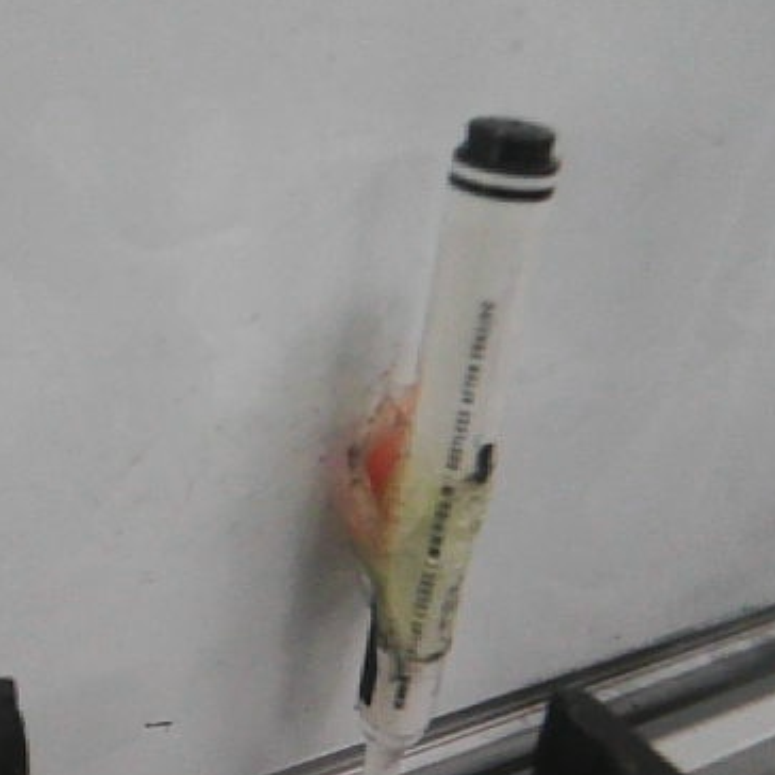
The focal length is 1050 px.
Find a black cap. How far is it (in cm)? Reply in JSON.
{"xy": [501, 143], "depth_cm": 14.6}
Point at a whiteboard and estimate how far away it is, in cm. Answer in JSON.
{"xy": [13, 299], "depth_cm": 14.8}
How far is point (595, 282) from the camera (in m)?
0.199
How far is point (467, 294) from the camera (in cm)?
15.6
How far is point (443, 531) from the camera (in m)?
0.176
